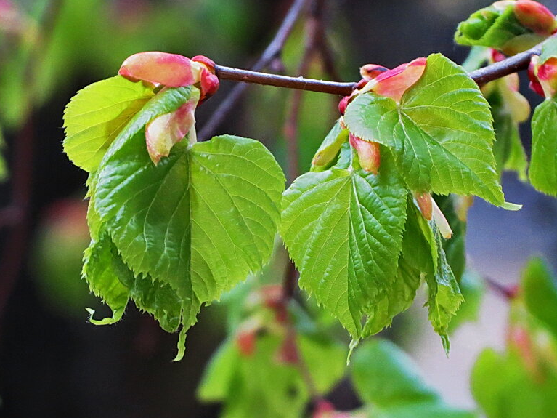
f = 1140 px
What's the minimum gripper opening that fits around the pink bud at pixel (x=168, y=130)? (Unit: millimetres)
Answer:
6
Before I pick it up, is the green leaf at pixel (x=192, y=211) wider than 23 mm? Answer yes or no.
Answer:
yes
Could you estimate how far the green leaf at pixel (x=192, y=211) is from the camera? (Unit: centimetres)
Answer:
22.0
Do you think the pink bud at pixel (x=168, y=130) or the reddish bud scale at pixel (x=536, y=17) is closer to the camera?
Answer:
pink bud
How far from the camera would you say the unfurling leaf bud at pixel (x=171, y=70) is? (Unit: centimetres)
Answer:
21.7
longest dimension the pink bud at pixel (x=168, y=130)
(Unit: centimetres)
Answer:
1.3
